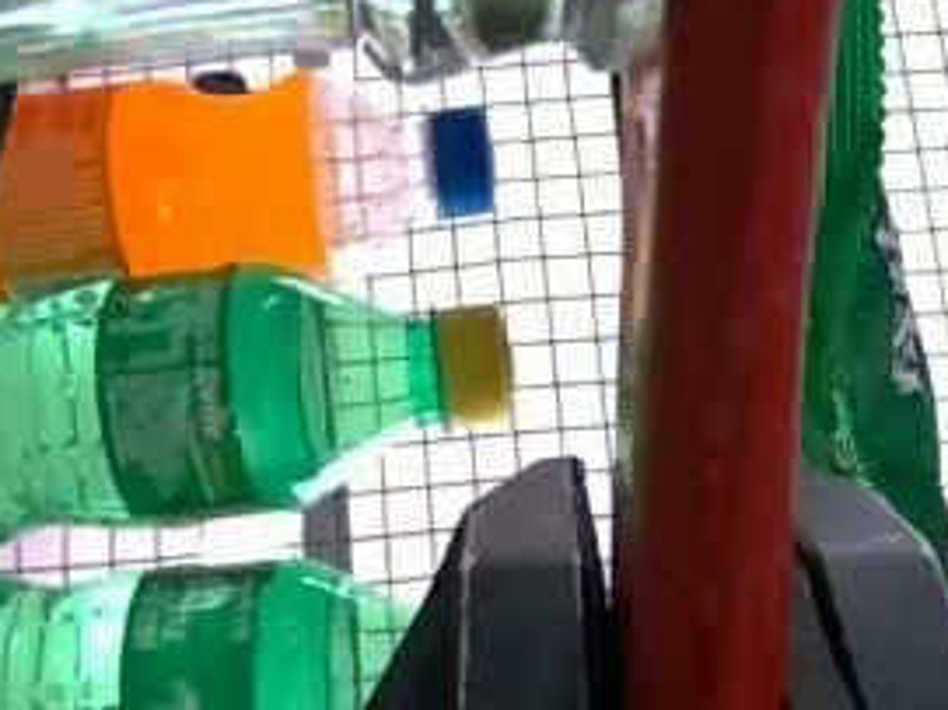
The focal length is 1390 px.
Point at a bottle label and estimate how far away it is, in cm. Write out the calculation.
Pixel: (166, 393)
Endpoints: (153, 286), (186, 511)
Apparent size = √((186 - 153)² + (511 - 286)²) = 227 px
True size ≈ 5.3 cm
Depth = focal length × true size / apparent size = 1390 × 5.3 / 227 = 32.5 cm
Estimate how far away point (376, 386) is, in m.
0.321
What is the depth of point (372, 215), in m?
0.356
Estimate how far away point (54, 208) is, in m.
0.341
